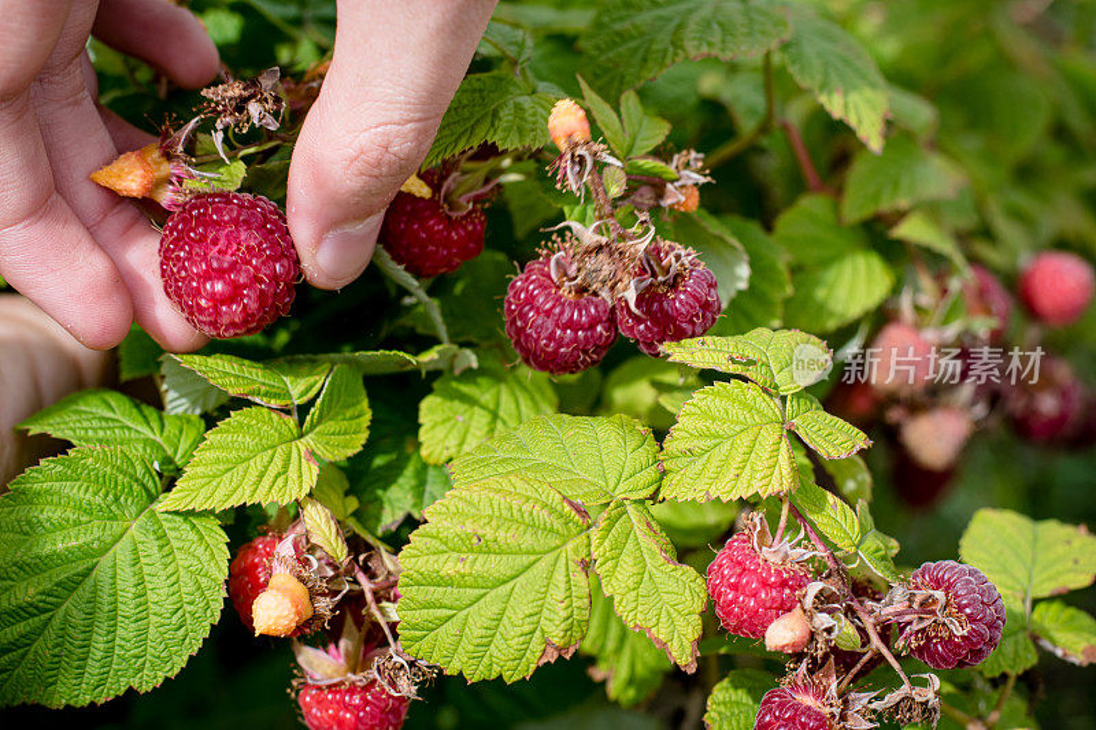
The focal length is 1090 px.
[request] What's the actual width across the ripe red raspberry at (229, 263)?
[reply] Width-wise, the ripe red raspberry at (229, 263) comes in at 2.0 centimetres.
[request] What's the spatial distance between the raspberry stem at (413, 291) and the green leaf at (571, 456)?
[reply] The actual distance between the raspberry stem at (413, 291) and the green leaf at (571, 456) is close to 3.9 centimetres.
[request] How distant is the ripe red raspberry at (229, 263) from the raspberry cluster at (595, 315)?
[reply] Between the raspberry cluster at (595, 315) and the ripe red raspberry at (229, 263), the distance is 5.5 centimetres.
